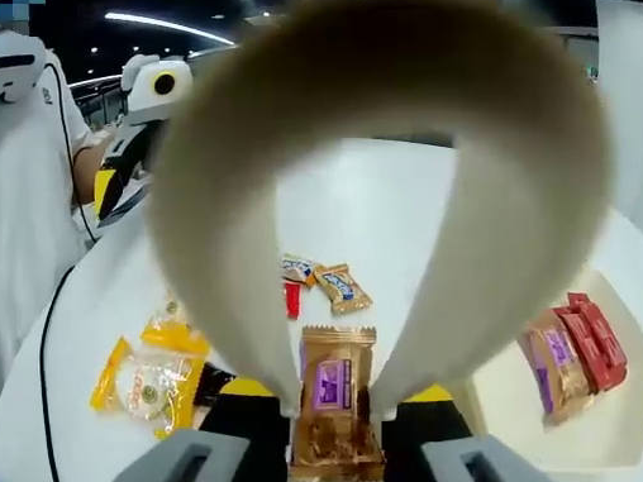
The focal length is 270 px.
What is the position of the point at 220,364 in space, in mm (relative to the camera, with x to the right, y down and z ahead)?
(-57, 69, 130)

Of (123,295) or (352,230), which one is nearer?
(123,295)

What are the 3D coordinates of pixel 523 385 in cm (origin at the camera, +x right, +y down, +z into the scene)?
(11.7, 8.4, 10.6)

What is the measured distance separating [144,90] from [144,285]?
192 mm

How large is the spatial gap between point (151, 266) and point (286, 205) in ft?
0.523

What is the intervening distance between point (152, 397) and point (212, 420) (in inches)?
2.53

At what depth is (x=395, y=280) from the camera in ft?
0.639

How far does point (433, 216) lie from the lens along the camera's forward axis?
28.4 centimetres

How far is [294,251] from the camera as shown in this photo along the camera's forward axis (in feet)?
0.736

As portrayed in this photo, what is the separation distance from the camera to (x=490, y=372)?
0.119 metres

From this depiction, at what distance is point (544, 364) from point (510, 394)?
0.029m

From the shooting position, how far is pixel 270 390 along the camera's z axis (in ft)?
0.252

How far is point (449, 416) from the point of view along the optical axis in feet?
0.207

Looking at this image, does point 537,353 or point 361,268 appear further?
point 361,268

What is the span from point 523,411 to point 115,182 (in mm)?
326

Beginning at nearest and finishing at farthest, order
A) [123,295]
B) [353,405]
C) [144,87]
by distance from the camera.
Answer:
[353,405]
[123,295]
[144,87]

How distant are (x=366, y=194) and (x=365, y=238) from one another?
10.6 centimetres

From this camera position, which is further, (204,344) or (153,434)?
(204,344)

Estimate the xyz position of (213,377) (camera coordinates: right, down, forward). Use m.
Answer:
(-0.056, 0.069, 0.115)

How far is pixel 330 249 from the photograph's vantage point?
227mm

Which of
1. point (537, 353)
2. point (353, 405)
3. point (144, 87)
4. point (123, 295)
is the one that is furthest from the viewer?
point (144, 87)

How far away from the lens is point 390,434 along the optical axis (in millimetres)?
64

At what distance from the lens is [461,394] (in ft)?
0.371
